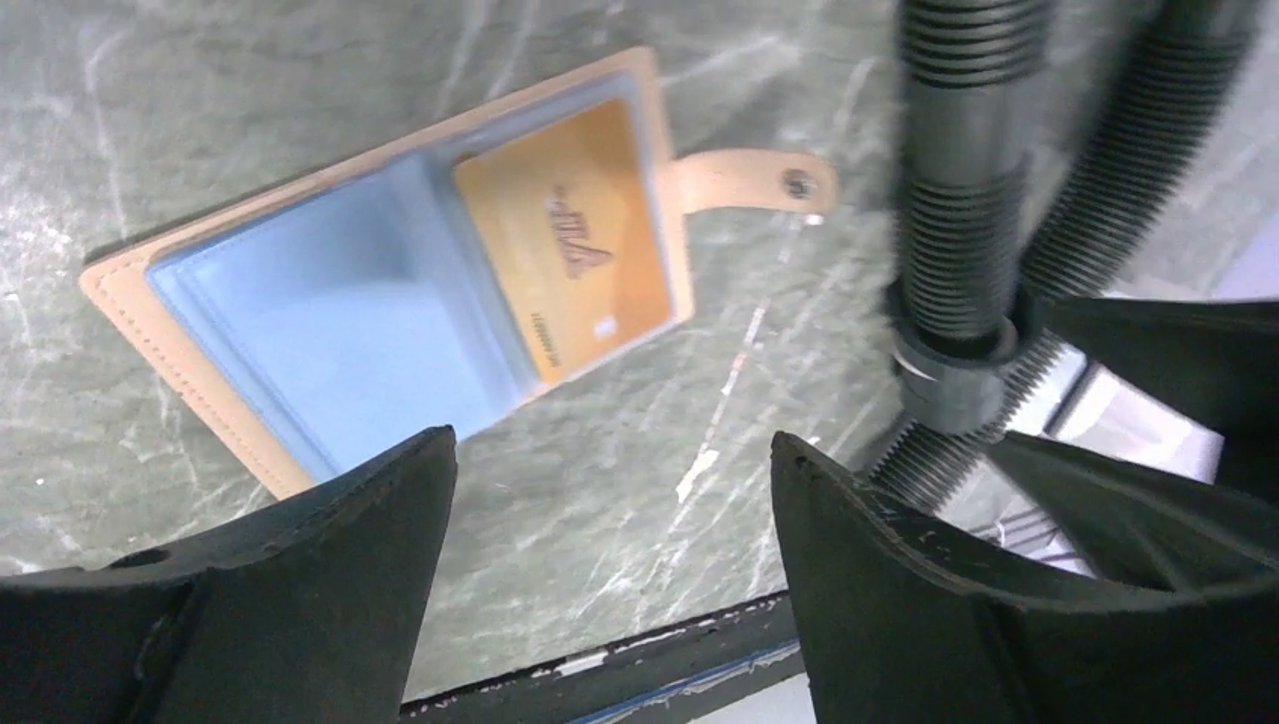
### Is the orange-yellow credit card seen at <552, 189>'s width under 2.3 centimetres? (Y/N)
N

### I need the actual distance from the card holder seen at <383, 300> to the orange-yellow credit card seen at <552, 189>, not the on-screen one.
Straight line: 5.9 centimetres.

